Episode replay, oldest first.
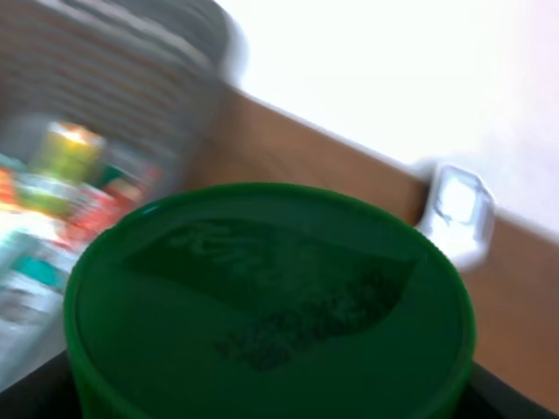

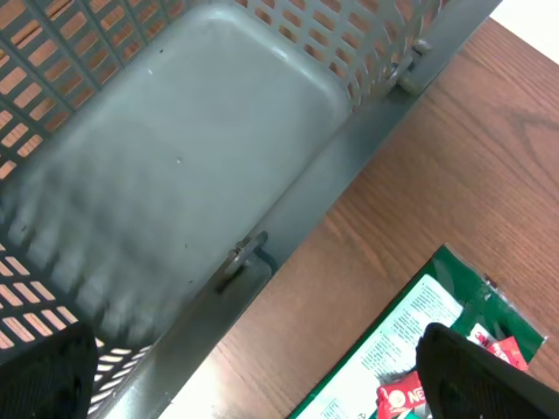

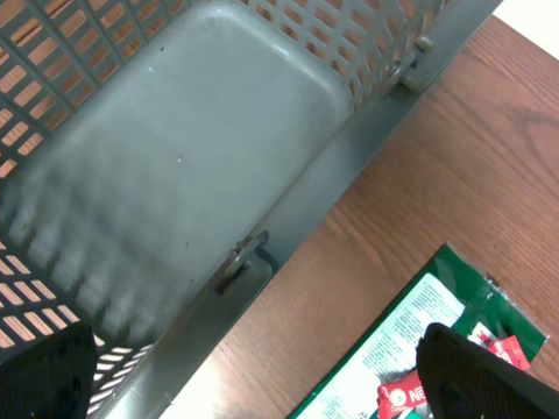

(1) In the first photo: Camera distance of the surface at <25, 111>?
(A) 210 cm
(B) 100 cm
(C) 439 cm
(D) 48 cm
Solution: (D) 48 cm
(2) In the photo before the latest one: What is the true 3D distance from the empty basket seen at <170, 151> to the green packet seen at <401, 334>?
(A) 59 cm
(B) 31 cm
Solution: (B) 31 cm
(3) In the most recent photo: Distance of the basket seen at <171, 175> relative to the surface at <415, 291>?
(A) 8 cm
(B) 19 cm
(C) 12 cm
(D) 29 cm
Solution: (D) 29 cm
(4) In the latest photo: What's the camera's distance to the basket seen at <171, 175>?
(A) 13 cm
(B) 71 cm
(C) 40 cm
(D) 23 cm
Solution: (C) 40 cm
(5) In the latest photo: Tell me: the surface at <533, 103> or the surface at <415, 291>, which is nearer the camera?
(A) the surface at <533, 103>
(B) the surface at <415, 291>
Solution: (B) the surface at <415, 291>
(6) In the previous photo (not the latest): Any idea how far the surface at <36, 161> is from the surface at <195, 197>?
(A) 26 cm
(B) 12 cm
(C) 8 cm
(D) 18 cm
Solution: (D) 18 cm
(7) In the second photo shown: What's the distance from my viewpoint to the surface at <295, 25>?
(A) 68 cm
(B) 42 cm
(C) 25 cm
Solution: (B) 42 cm
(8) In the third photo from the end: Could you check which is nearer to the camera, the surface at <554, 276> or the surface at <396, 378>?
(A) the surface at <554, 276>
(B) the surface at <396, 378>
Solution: (B) the surface at <396, 378>
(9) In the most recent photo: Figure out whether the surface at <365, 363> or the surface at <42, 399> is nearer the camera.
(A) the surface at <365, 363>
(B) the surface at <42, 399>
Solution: (B) the surface at <42, 399>
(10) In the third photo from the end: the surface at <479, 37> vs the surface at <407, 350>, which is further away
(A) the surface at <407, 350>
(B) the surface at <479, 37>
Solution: (B) the surface at <479, 37>
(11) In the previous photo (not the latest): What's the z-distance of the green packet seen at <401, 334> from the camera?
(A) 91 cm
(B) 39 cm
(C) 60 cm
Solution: (B) 39 cm
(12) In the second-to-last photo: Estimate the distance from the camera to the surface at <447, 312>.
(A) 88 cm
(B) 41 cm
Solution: (B) 41 cm
